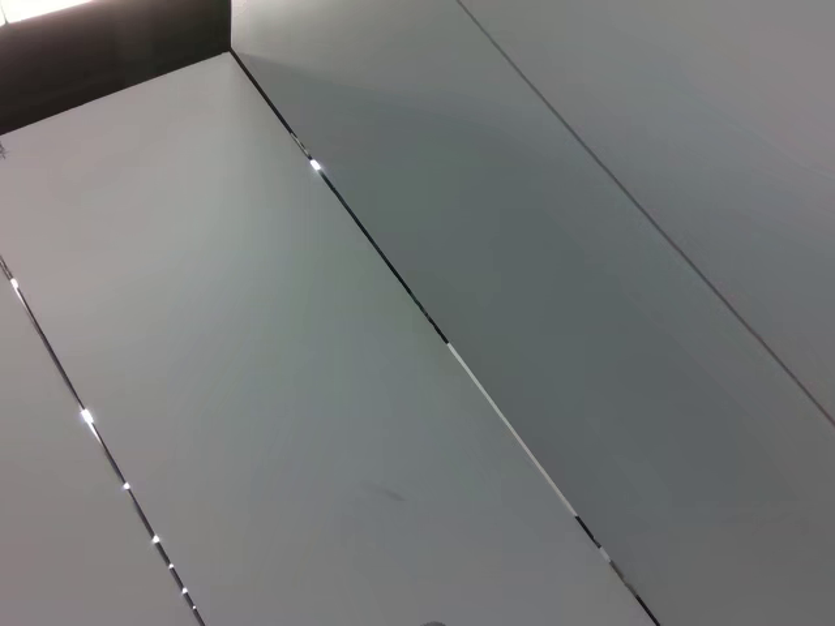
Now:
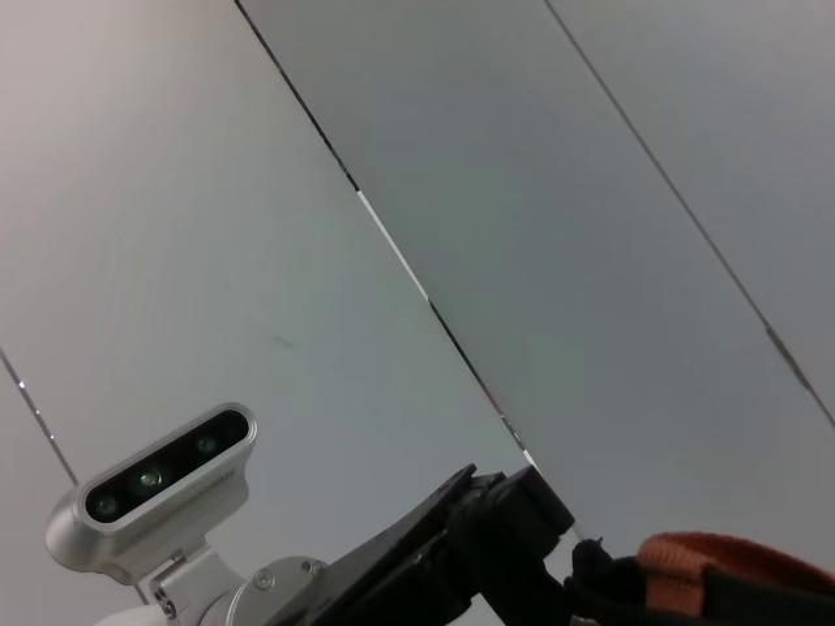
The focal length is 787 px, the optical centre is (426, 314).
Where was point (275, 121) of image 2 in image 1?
[379, 298]
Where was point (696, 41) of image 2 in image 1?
[756, 207]
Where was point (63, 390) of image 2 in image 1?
[202, 555]
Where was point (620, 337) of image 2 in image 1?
[723, 474]
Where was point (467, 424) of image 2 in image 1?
[579, 572]
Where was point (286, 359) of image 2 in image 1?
[400, 514]
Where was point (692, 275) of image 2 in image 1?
[784, 410]
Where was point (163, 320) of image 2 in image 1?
[289, 483]
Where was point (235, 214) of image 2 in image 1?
[348, 382]
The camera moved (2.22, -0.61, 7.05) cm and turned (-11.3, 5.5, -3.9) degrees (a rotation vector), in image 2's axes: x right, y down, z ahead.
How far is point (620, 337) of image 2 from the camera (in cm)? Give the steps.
Same point in image 1: (723, 474)
Lens distortion: small
Without the rotation = (723, 474) rotated by (11.3, -5.5, 3.9) degrees = (628, 330)
Parallax in x = 628 − 620 = 8 px, too small to triangulate
Depth by eye ≈ 63.9 cm
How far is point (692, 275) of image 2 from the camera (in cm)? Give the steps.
Same point in image 1: (784, 410)
Lens distortion: small
Without the rotation = (784, 410) rotated by (11.3, -5.5, 3.9) degrees = (692, 274)
Parallax in y = 274 − 275 = -1 px, too small to triangulate
Depth by eye ≈ 54.9 cm
